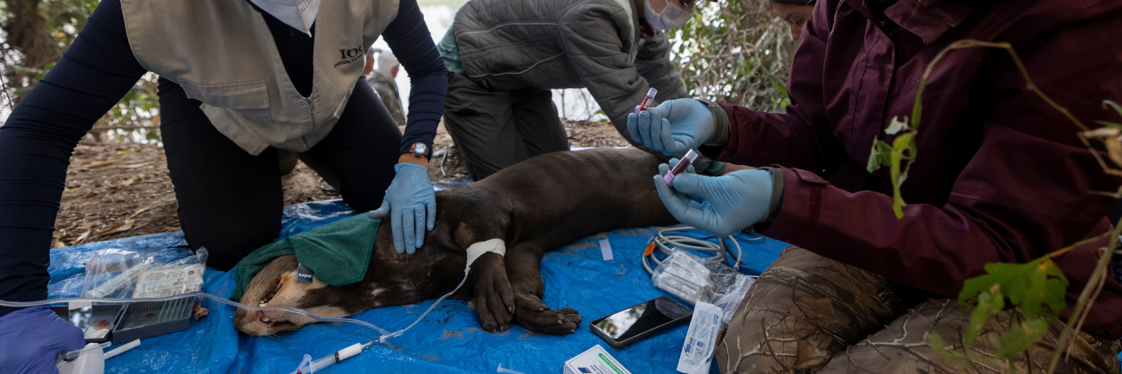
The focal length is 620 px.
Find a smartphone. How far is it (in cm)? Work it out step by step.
Position in the image: (640, 321)
Edge pixels: (593, 332), (688, 308)
Apparent span = √((688 − 593)² + (332 − 308)²) = 98 px
True span ≈ 15.6 cm
Distance = focal length × true span / apparent span = 620 × 15.6 / 98 = 98.7 cm
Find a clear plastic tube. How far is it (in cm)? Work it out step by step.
Position in the image: (429, 310)
Edge pixels: (378, 341), (470, 271)
Apparent span = √((470 − 378)² + (341 − 271)²) = 116 px
True span ≈ 17.8 cm
Distance = focal length × true span / apparent span = 620 × 17.8 / 116 = 95.1 cm
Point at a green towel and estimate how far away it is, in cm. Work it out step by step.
Position in the image: (318, 253)
Edge pixels: (233, 274), (372, 240)
Apparent span = √((372 − 233)² + (274 − 240)²) = 143 px
True span ≈ 23.5 cm
Distance = focal length × true span / apparent span = 620 × 23.5 / 143 = 101.9 cm
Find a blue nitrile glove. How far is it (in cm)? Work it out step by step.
Position in the image: (718, 199)
Edge pixels: (659, 197), (770, 200)
Apparent span = √((770 − 659)² + (200 − 197)²) = 111 px
True span ≈ 13.4 cm
Distance = focal length × true span / apparent span = 620 × 13.4 / 111 = 74.8 cm
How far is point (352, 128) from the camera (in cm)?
135.8
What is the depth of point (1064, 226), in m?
0.648
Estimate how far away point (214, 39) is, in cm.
97.0
